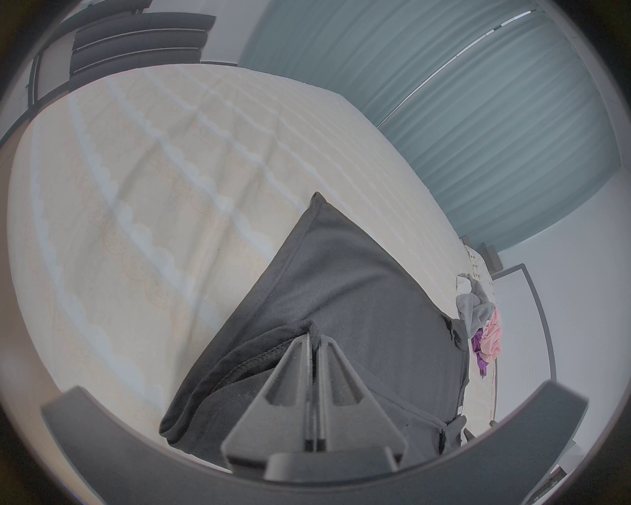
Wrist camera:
The surface at [226, 267] sits 13.0 centimetres from the camera.
Of the surface at [175, 369] and the surface at [198, 209], the one farther from the camera is the surface at [198, 209].
Between the surface at [342, 156] and the surface at [165, 275], the lens is nearest to the surface at [165, 275].
Looking through the camera, the surface at [286, 111] is about 30.7 centimetres away.
The distance from the camera to the surface at [223, 311] comes out to 11.5 centimetres.
